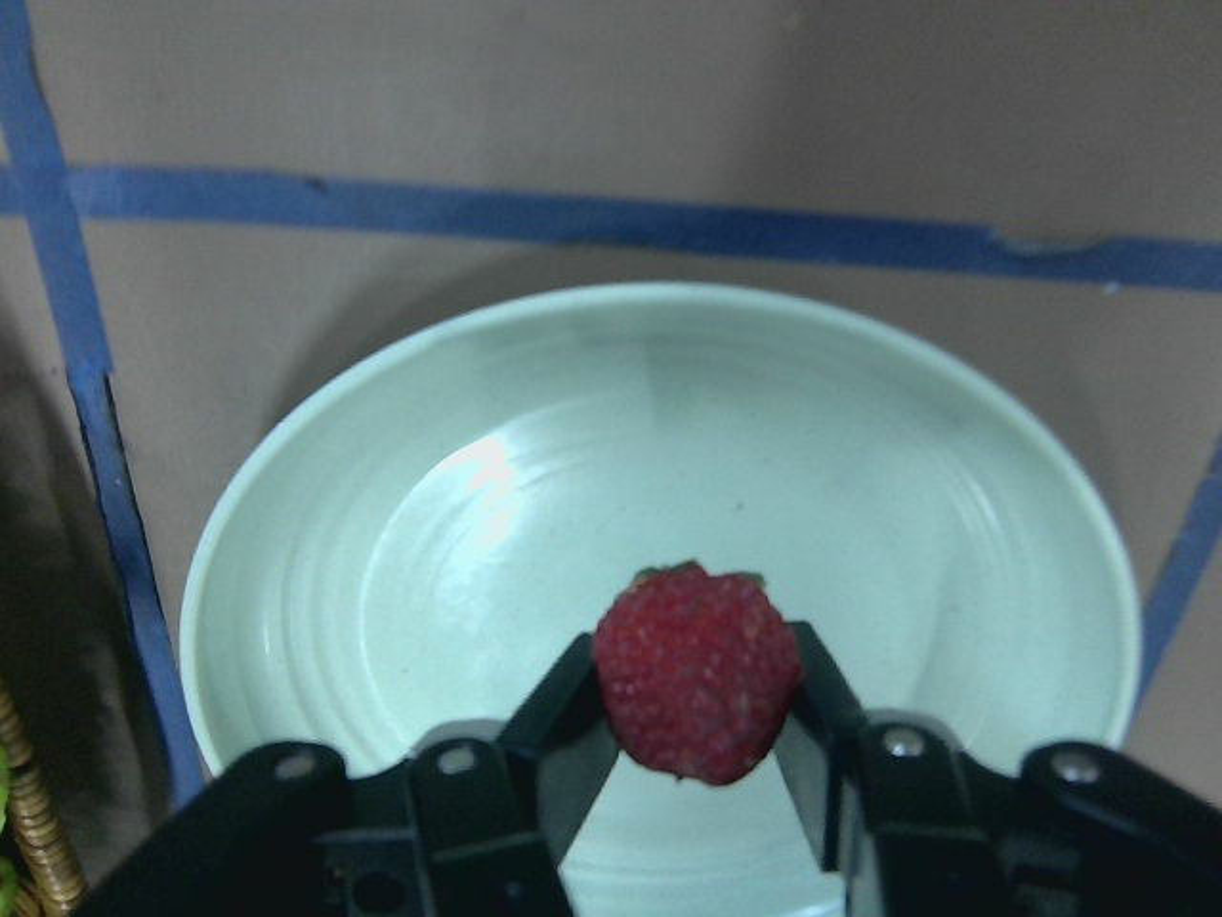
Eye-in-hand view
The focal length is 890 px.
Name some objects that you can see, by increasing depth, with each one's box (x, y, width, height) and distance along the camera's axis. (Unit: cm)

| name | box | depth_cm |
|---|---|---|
| blue tape | [0, 0, 202, 804] | 16.0 |
| blue tape | [71, 168, 1151, 122] | 16.1 |
| blue tape | [0, 166, 23, 50] | 16.3 |
| white plate | [181, 285, 957, 632] | 18.9 |
| wicker basket | [0, 680, 86, 237] | 19.7 |
| blue tape | [1140, 439, 82, 256] | 20.3 |

